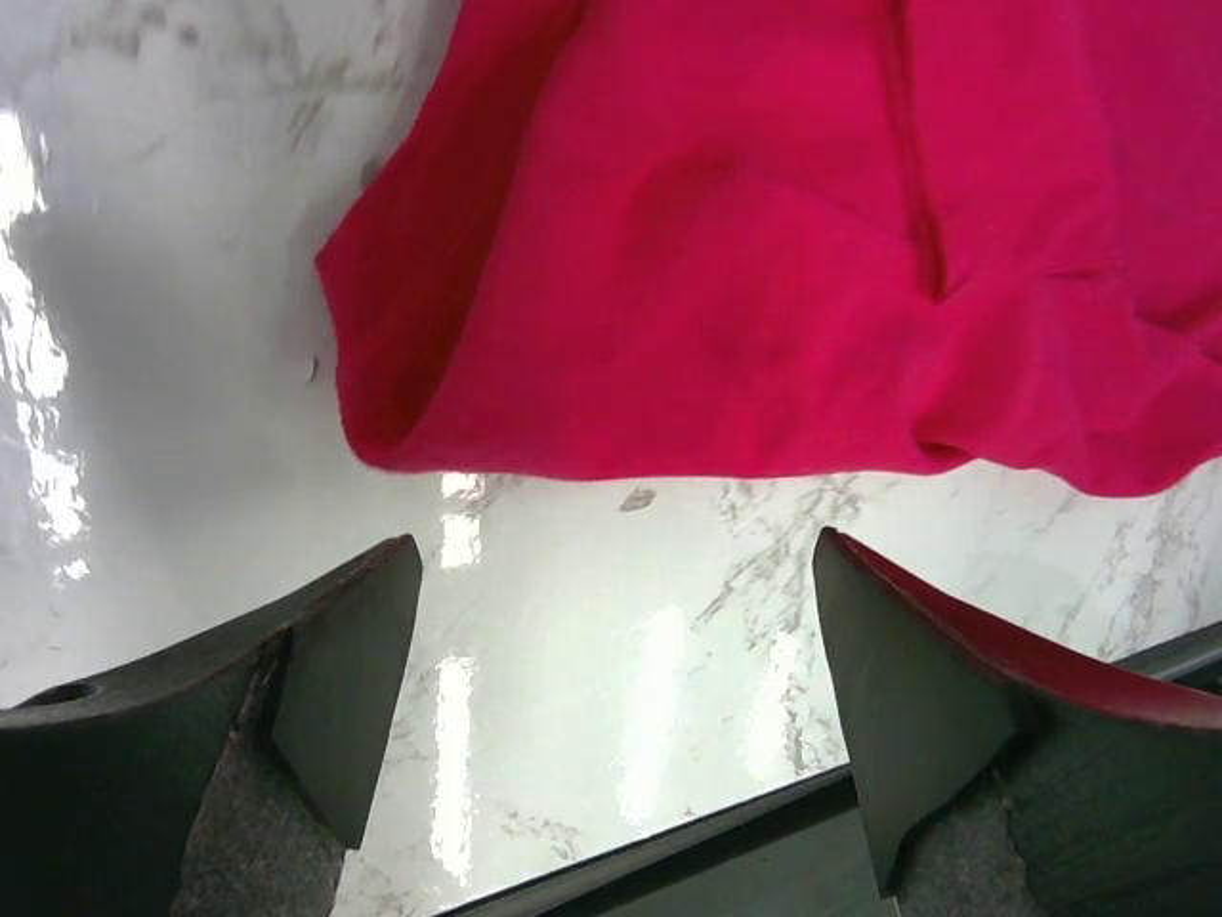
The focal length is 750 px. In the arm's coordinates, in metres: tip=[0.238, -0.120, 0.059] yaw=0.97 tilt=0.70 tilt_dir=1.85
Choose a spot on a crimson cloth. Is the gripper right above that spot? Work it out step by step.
Crimson cloth: at (673, 237)
Going straight down, the gripper lands at: (535, 485)
Offset right in the picture ≈ 0.034 m
Offset up in the picture ≈ 0.058 m
Picture right, in the arm's axes = (cos(yaw), sin(yaw)) = (cos(0.97), sin(0.97)) = (0.565, 0.825)
Picture up, in the arm's axes = (-sin(yaw), cos(yaw)) = (-0.825, 0.565)
Move = offset right × picture right + offset up × picture up = 0.034 × (0.565, 0.825) + 0.058 × (-0.825, 0.565) = (-0.029, 0.061) m
Target = tip + move = (0.238, -0.120) + (-0.029, 0.061) = (0.209, -0.059) m
Distance to move = √((-0.029)² + 0.061²) = 0.068 m
Lined up (within 0.02 m)? 0.068 ≥ 0.02, so no
